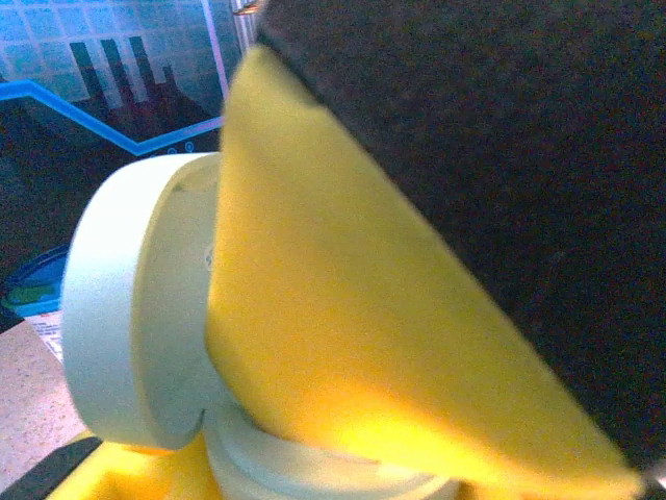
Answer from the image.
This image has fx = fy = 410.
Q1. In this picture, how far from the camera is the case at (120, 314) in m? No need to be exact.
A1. About 0.04 m.

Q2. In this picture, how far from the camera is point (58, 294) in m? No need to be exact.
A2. About 0.34 m.

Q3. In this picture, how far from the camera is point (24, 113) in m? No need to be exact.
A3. About 0.48 m.

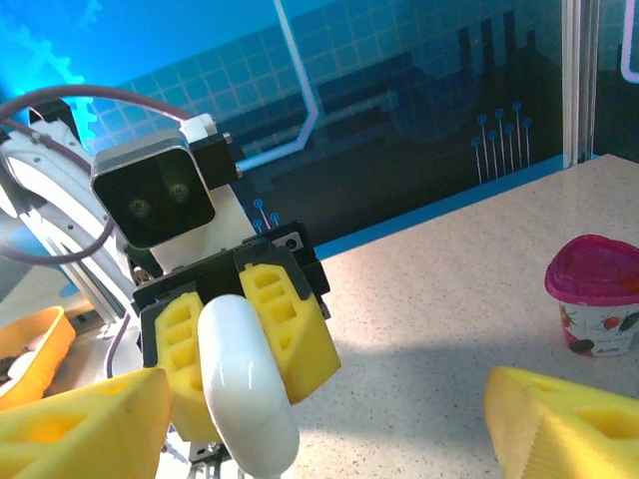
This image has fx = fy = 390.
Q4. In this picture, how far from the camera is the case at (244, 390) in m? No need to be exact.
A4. About 0.11 m.

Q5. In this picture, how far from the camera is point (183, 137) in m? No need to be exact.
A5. About 0.17 m.

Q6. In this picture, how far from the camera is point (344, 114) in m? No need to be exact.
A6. About 0.71 m.

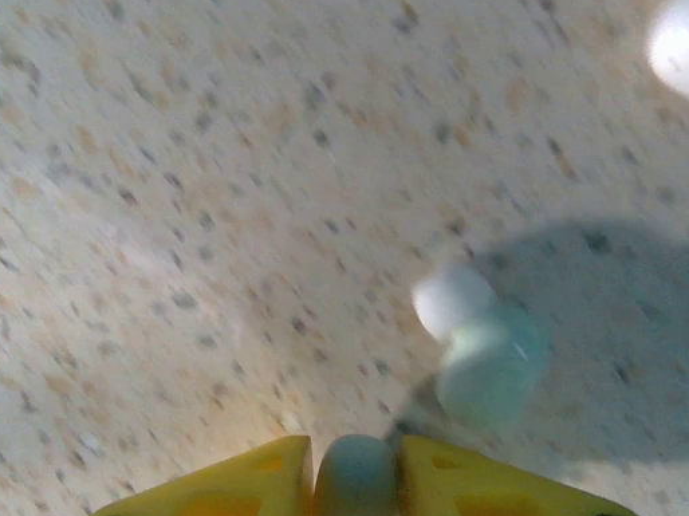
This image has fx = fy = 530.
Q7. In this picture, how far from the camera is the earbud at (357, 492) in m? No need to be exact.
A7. About 0.08 m.

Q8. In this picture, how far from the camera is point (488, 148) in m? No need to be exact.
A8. About 0.08 m.

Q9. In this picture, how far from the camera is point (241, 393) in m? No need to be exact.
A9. About 0.10 m.

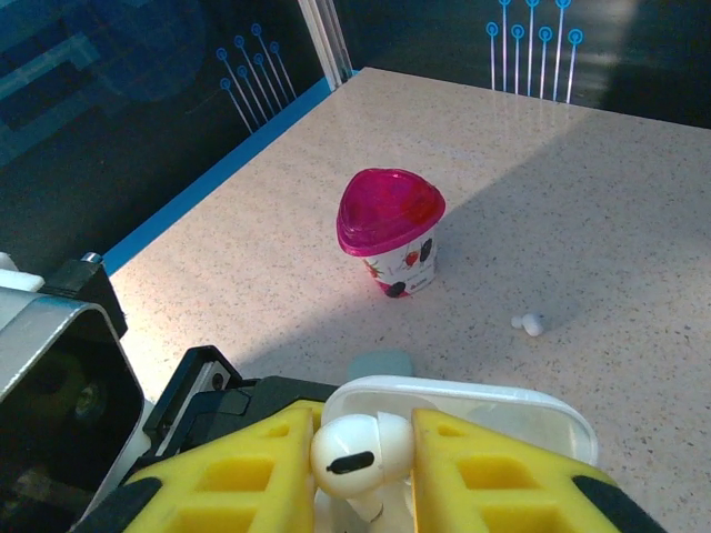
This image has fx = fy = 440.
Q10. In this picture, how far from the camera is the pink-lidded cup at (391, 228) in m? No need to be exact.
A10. About 0.37 m.

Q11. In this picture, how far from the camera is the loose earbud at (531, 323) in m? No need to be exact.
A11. About 0.38 m.

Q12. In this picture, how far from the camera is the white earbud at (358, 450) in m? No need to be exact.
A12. About 0.08 m.

